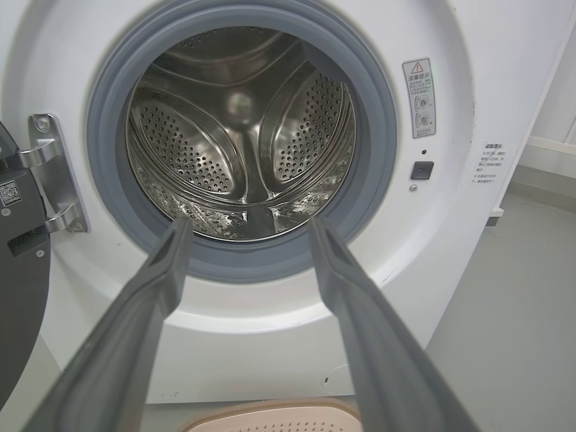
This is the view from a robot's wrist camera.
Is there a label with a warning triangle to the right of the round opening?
Yes, there is.
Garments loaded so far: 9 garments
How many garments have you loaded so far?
9 garments
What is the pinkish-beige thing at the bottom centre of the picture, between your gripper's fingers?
It looks like part of a basket or tub with small holes in it.
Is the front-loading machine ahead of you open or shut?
It is open, with its door swung out to the left.
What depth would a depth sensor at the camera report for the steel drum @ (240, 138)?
~68.4 cm.
